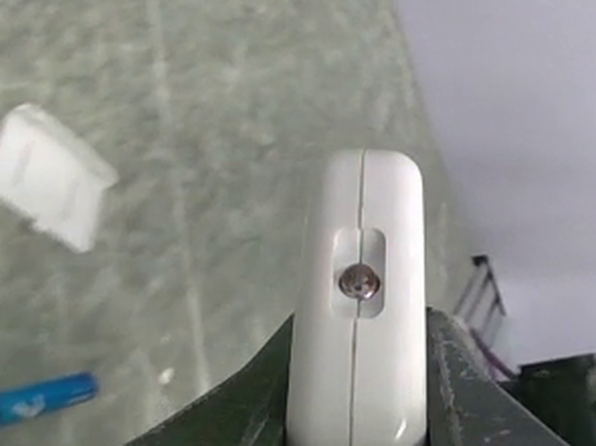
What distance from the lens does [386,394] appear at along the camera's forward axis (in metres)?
0.094

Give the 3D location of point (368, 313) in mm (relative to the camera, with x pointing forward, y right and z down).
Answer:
(99, 9, 11)

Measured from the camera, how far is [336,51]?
1.935 ft

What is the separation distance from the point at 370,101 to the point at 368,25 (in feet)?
0.268

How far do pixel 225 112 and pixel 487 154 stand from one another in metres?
0.449

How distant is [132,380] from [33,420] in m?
0.051

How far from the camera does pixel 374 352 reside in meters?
0.097

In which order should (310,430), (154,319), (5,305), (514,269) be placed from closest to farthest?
1. (310,430)
2. (5,305)
3. (154,319)
4. (514,269)

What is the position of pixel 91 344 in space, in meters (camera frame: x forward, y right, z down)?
(0.298, -0.074, 0.044)

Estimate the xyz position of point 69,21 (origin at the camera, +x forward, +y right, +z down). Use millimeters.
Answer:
(331, -90, -81)

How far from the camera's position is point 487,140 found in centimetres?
80.3

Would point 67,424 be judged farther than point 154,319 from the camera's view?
No

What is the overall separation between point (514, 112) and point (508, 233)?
0.130m

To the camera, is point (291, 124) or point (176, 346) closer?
point (176, 346)

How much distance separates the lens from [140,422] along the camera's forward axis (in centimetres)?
31.1

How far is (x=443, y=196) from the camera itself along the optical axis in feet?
2.511

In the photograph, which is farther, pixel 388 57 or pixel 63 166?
pixel 388 57

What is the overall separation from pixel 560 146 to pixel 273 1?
39.4 centimetres

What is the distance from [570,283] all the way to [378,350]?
77.4 centimetres

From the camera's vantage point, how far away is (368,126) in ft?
2.021

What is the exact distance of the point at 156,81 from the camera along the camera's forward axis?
0.374 metres

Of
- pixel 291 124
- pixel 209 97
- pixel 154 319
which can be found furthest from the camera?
pixel 291 124

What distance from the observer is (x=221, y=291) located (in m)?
0.381
